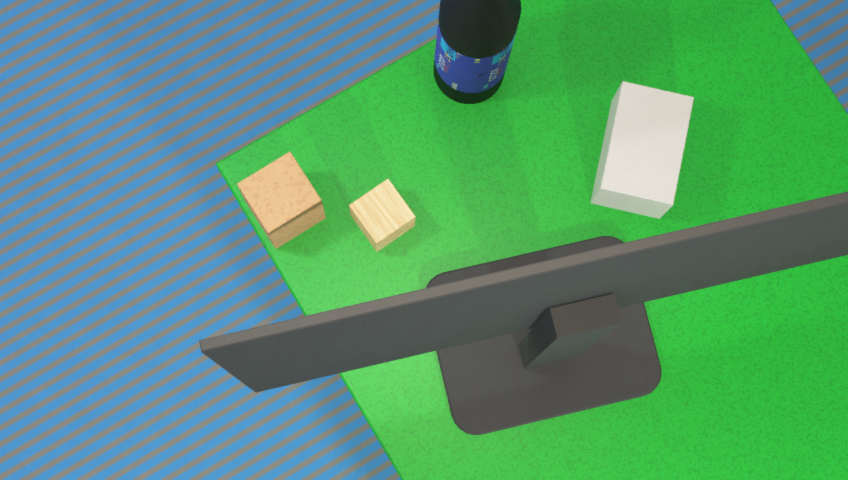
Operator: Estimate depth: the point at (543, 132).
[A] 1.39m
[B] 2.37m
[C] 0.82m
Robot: A
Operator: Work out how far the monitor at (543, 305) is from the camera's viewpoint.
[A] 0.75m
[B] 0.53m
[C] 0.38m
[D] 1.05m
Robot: D
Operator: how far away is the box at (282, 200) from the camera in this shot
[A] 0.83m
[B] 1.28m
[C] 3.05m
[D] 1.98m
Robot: B
